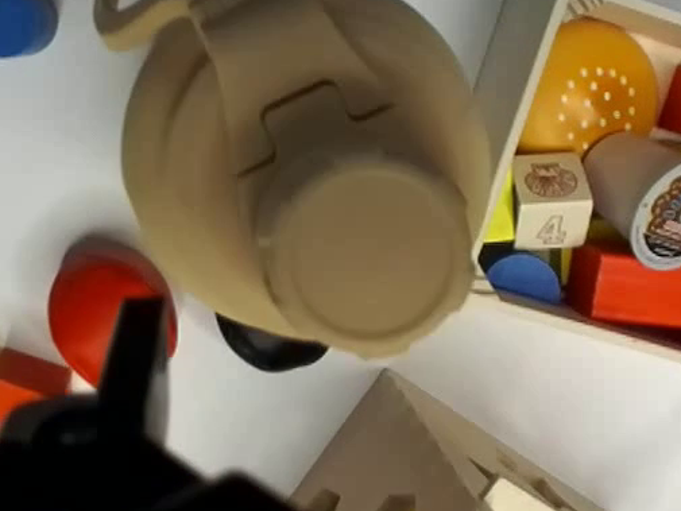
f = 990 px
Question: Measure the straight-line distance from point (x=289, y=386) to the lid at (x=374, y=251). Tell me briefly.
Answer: Between point (x=289, y=386) and the lid at (x=374, y=251), the distance is 11 in.

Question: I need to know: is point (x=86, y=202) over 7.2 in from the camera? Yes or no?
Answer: Yes

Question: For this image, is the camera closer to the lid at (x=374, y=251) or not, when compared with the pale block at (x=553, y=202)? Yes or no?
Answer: Yes

